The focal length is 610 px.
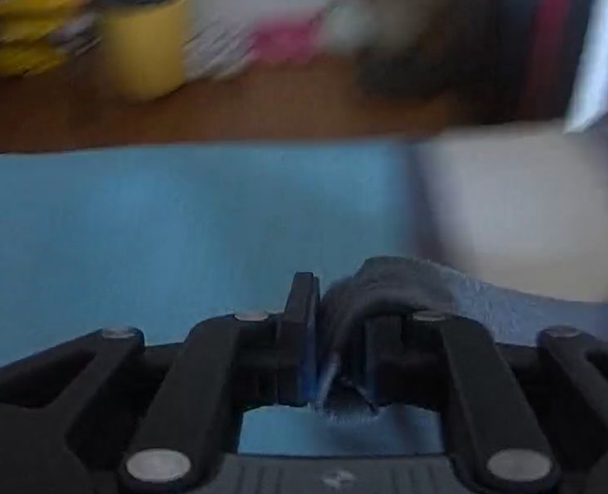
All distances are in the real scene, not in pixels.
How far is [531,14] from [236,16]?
3.092 ft

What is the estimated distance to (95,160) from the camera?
0.44 meters

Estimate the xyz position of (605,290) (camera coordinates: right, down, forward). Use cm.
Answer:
(17.5, 3.0, 33.0)

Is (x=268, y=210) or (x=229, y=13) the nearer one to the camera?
(x=268, y=210)

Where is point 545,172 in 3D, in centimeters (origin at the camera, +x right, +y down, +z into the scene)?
(17.5, -5.1, 42.0)

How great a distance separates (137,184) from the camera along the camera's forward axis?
42.1 cm

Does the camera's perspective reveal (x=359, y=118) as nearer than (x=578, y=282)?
No

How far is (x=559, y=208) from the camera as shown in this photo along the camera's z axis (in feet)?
1.27

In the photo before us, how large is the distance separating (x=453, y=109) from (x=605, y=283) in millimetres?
1080

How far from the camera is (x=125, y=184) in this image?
1.381 ft

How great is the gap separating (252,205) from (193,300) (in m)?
0.09

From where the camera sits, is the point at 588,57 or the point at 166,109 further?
the point at 166,109

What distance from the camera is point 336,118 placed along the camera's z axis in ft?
4.35

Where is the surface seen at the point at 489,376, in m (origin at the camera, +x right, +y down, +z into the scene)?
(0.025, 0.018, 0.080)

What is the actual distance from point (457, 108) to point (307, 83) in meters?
0.37

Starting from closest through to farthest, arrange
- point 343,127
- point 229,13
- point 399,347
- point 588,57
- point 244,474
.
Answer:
1. point 244,474
2. point 399,347
3. point 588,57
4. point 343,127
5. point 229,13

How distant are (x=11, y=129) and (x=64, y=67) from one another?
11.17 inches

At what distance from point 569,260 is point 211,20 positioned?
1386 millimetres

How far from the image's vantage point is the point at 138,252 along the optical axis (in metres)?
0.37

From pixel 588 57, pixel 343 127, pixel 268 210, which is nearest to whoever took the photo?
pixel 268 210

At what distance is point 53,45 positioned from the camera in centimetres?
145.5

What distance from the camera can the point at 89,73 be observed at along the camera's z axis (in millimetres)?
1430

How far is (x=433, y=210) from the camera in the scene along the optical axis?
39.1 cm
